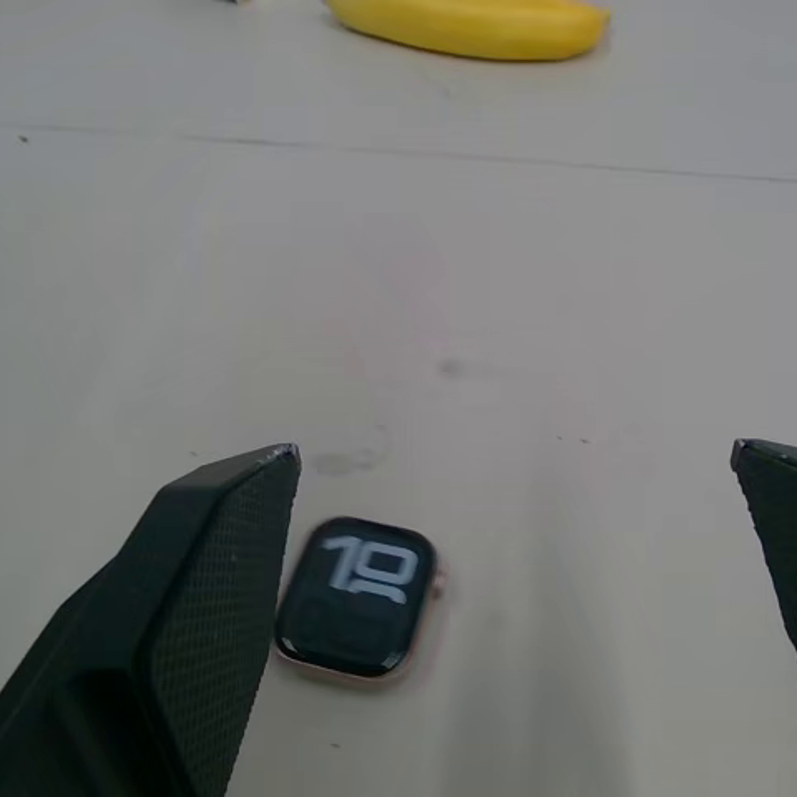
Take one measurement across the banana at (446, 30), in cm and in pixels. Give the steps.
Physical size ≈ 15.3 cm
Endpoints: (356, 30), (603, 30)
Size in pixels = 603 − 356 = 247 px
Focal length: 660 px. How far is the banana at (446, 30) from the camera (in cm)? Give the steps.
Distance from the camera = focal length × physical size / size in pixels = 660 × 15.3 / 247 = 40.9 cm
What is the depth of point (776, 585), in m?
0.092
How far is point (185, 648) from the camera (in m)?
0.062
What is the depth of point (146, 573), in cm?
6.3
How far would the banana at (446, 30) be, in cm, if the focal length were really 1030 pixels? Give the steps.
Distance from the camera = focal length × physical size / size in pixels = 1030 × 15.3 / 247 = 63.8 cm
